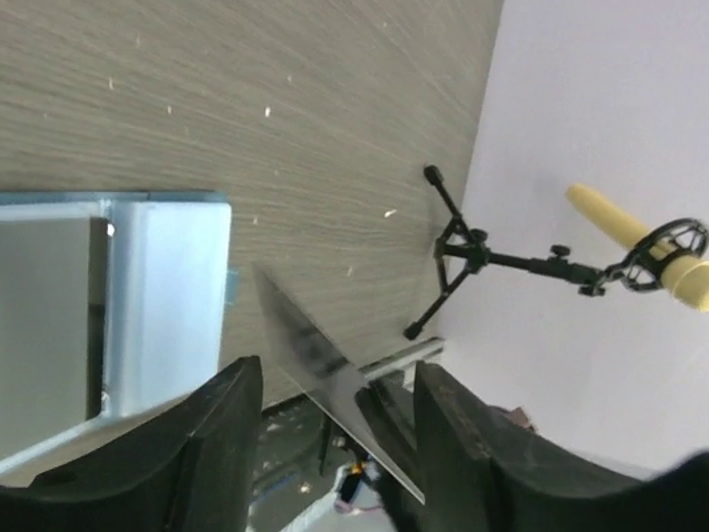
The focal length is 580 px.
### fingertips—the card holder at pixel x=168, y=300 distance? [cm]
The gap is 13.8 cm.

